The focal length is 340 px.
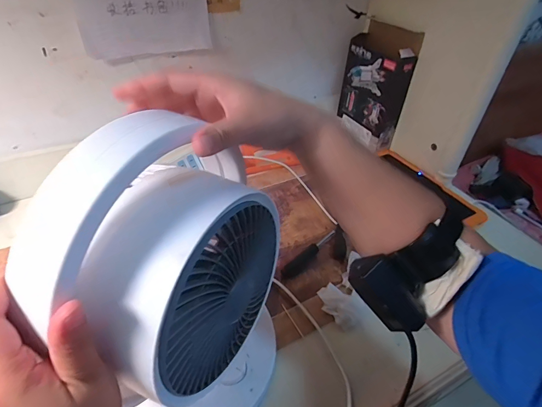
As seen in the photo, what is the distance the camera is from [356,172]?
0.284 meters

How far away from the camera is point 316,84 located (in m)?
0.818

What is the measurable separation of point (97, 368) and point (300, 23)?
71.3 cm

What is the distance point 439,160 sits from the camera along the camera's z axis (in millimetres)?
720

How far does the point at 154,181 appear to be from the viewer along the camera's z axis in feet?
0.822

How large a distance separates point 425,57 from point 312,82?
24.6 centimetres

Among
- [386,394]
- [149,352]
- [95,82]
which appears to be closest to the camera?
[149,352]

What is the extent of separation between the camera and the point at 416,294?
291 mm

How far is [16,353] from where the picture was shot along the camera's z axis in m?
0.182

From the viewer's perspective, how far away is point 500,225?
0.640m

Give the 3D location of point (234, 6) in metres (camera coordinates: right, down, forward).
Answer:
(-0.067, -0.361, 0.630)

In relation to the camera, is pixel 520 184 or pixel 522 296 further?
pixel 520 184

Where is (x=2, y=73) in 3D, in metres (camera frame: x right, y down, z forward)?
(-0.412, -0.199, 0.528)

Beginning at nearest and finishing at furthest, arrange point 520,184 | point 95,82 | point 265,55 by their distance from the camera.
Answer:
point 95,82
point 265,55
point 520,184

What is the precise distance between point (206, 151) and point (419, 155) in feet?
2.190

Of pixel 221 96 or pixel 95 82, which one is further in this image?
pixel 95 82

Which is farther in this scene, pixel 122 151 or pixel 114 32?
pixel 114 32

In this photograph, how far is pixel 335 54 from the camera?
79.9 centimetres

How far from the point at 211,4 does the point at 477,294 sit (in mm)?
606

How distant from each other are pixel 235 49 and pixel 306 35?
0.545 ft

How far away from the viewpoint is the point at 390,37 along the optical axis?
0.727 meters

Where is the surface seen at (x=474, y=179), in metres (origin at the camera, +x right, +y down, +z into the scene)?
(0.772, -0.090, 1.300)

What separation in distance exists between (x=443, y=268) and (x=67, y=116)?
0.630 meters
